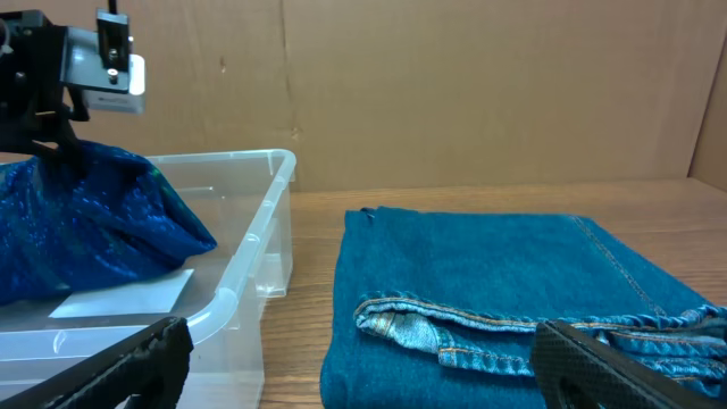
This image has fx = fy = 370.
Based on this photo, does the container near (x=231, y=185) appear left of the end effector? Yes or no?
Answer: Yes
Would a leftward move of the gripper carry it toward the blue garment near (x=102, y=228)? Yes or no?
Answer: Yes
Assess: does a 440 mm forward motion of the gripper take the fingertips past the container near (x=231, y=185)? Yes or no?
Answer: Yes
